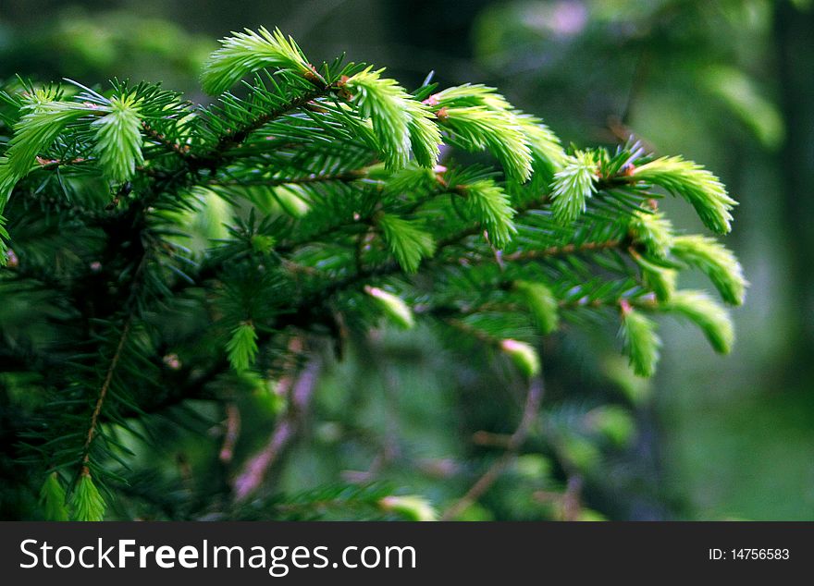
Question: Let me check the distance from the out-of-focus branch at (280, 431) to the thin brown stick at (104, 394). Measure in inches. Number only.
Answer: 8.3

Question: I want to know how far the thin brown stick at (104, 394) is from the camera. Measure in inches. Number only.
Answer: 13.8

